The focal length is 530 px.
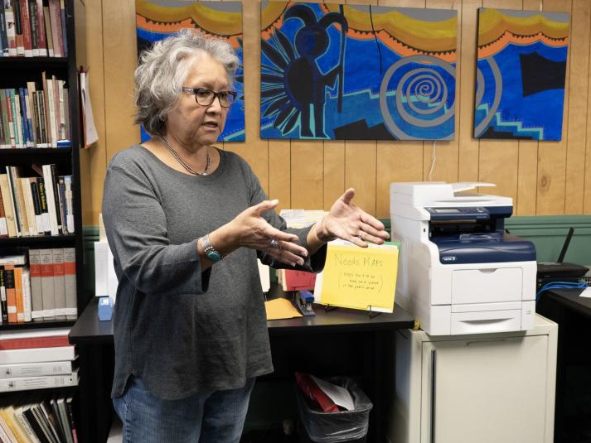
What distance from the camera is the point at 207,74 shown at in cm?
128

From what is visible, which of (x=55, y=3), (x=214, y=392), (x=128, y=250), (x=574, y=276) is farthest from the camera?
(x=574, y=276)

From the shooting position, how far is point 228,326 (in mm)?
1251

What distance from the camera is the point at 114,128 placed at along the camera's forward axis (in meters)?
2.39

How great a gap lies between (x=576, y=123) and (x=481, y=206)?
1055 millimetres

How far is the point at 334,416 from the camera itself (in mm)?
2085

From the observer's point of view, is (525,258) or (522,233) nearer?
(525,258)

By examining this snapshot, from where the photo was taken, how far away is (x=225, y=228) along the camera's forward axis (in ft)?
3.41

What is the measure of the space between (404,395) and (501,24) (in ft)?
5.99

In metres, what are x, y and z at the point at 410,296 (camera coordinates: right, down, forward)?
(0.49, 0.32, 2.28)

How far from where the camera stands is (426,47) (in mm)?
2597

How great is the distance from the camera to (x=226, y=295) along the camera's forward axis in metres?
1.25

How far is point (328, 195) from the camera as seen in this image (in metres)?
2.61

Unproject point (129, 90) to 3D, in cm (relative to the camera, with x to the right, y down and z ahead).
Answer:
(-75, -59, 238)

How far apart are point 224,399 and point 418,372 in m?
1.07

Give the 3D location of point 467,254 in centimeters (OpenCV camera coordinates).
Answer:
(66, 13, 207)

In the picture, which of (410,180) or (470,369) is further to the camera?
(410,180)

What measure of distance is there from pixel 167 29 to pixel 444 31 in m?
1.31

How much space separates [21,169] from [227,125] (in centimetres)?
91

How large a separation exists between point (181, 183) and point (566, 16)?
7.80 ft

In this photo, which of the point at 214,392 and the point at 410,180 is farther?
the point at 410,180

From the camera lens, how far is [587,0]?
2.77m

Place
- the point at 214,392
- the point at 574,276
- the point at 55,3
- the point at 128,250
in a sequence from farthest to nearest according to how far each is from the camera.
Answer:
the point at 574,276 → the point at 55,3 → the point at 214,392 → the point at 128,250
